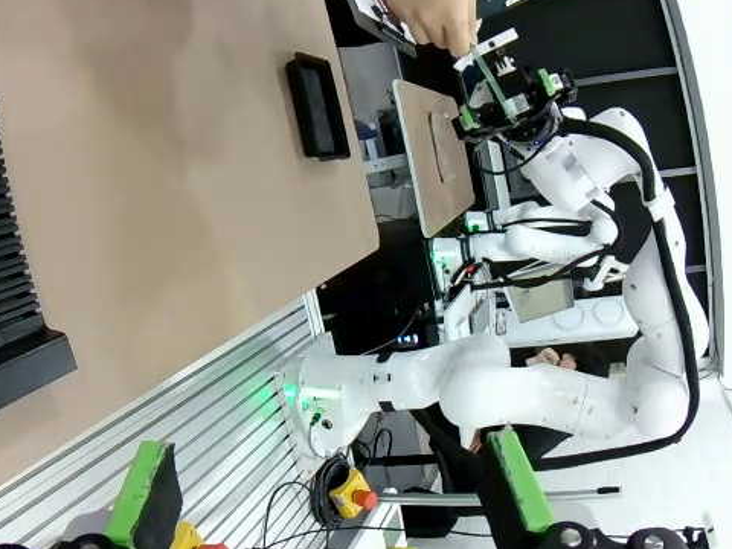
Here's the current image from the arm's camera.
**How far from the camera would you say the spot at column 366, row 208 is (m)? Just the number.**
1.13

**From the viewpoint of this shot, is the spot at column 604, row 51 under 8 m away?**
Yes

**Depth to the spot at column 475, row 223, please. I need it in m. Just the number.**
2.71

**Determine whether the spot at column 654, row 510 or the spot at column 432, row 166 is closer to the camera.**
spot at column 432, row 166

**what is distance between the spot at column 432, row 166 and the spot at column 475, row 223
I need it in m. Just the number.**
0.62

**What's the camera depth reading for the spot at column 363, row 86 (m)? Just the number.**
2.95

